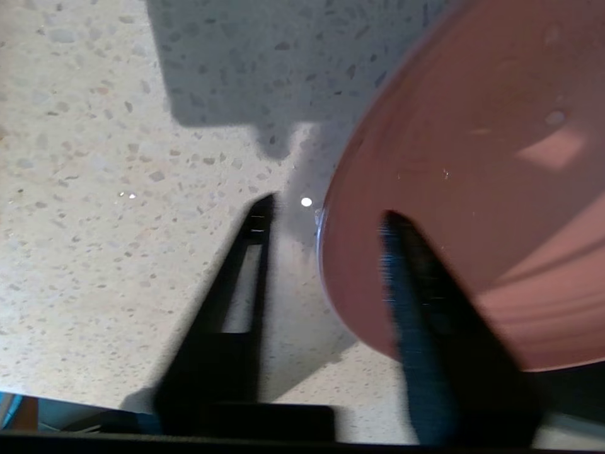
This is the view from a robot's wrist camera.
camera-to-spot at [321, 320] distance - 0.207 m
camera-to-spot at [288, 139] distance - 0.131 m
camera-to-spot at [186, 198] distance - 0.145 m
